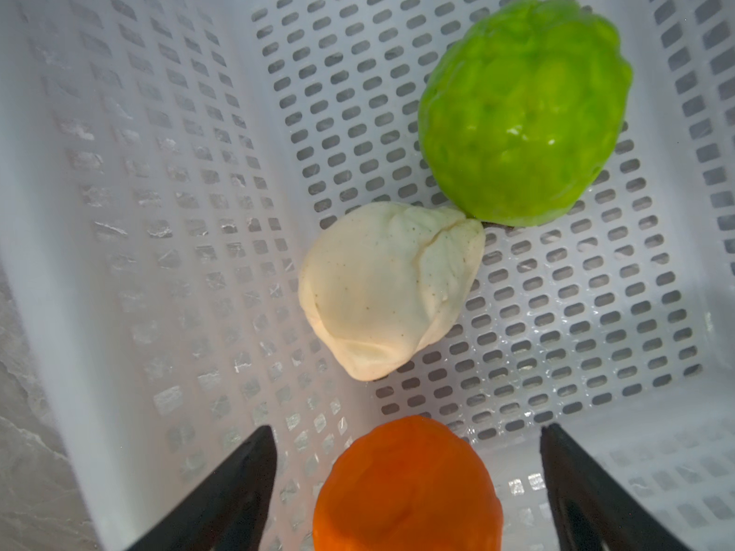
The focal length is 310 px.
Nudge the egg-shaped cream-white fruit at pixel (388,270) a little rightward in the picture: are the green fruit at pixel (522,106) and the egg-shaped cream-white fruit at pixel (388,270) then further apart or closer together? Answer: closer together
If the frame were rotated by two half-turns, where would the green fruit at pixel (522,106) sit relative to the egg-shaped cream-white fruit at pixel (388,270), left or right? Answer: right
